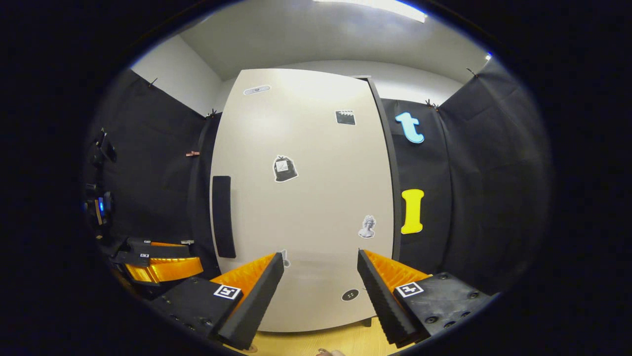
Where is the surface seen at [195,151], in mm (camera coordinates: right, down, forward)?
(-911, -261, 905)

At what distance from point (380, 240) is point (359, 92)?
39.5cm

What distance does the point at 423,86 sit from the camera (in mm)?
1027

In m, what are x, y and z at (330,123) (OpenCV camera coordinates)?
(0.027, -0.136, 0.303)

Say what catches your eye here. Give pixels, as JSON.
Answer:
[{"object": "wooden table", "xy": [301, 341]}]

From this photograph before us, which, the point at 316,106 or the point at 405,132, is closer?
the point at 316,106

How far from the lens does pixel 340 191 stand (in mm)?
280

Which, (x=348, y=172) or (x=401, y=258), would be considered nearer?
(x=348, y=172)

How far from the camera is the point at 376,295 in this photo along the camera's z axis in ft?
0.248

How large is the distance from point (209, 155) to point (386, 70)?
1.823 metres

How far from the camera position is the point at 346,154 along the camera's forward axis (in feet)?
0.967

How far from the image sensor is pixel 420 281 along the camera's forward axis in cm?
6.4

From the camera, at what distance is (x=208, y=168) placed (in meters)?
0.887

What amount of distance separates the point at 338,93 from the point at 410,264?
41.60 inches

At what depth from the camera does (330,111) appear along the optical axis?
1.012 ft

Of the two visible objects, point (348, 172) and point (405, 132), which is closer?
point (348, 172)

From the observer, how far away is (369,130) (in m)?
0.312

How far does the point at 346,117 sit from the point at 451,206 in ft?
2.944
